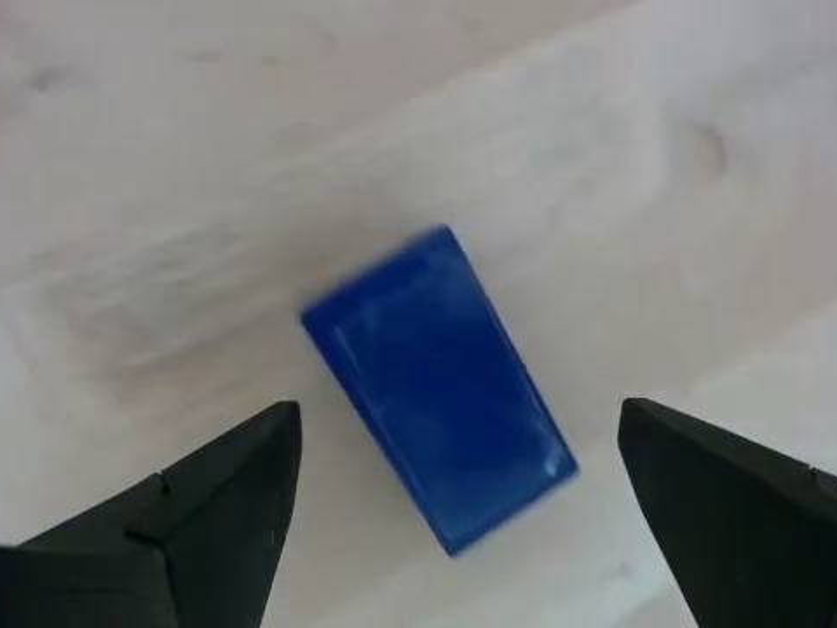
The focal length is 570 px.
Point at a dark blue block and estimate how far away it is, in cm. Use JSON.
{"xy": [438, 388], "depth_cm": 10.9}
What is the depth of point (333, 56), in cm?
11.2
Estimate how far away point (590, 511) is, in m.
0.139
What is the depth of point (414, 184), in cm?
11.9
